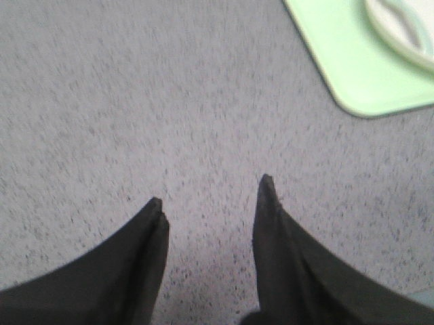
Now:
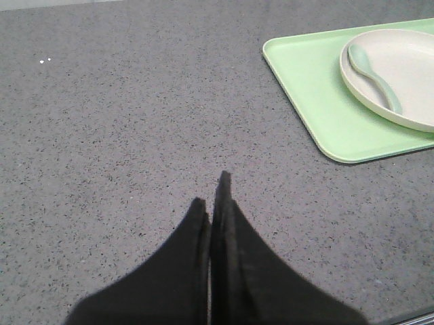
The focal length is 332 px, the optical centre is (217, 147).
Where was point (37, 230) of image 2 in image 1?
[9, 192]
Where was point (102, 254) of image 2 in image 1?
[85, 222]
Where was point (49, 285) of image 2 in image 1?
[27, 257]
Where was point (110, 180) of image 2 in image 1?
[92, 134]
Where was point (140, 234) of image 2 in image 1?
[128, 199]
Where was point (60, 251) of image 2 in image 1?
[37, 218]
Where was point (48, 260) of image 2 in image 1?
[23, 228]
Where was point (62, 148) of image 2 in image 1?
[32, 93]
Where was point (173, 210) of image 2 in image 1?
[166, 171]
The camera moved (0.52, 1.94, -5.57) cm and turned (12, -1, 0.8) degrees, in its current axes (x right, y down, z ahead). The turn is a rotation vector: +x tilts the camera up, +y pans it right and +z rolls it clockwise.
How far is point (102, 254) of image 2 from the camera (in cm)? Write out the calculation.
Match in image 1: (85, 222)
Lens distortion: small
Corrected for the turn = (85, 222) rotated by (-12, 1, -0.8) degrees = (84, 301)
Disparity in y = 301 - 254 = 47 px
Pixels from centre = 301 - 147 = 154 px
Depth = (focal length × move down - pixels from centre × move ahead) / disparity = (332 × 1.94 - 154 × (-5.57)) / 47 = (644.08 - (-857.78)) / 47 = 1501.86 / 47 = 32.0 cm
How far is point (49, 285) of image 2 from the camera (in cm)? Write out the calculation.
Match in image 1: (27, 257)
Lens distortion: small
Corrected for the turn = (27, 257) rotated by (-12, 1, -0.8) degrees = (18, 343)
Disparity in y = 343 - 285 = 58 px
Pixels from centre = 343 - 147 = 196 px
Depth = (focal length × move down - pixels from centre × move ahead) / disparity = (332 × 1.94 - 196 × (-5.57)) / 58 = (644.08 - (-1091.72)) / 58 = 1735.8 / 58 = 29.9 cm
